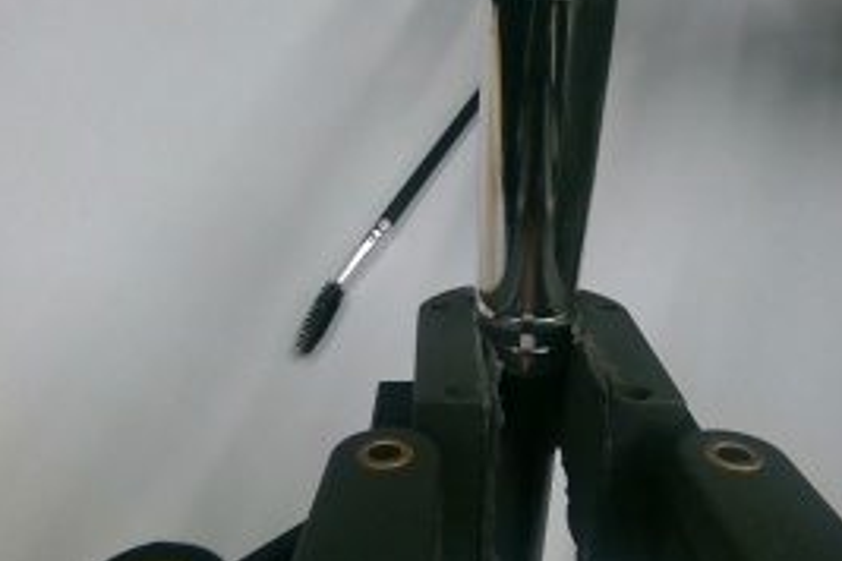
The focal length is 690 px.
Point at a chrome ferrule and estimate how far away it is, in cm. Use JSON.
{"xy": [547, 67], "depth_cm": 7.8}
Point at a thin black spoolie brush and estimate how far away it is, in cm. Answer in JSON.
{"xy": [329, 297], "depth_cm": 22.5}
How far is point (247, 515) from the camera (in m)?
0.195
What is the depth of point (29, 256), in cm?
22.6
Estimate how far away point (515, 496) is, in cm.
10.5
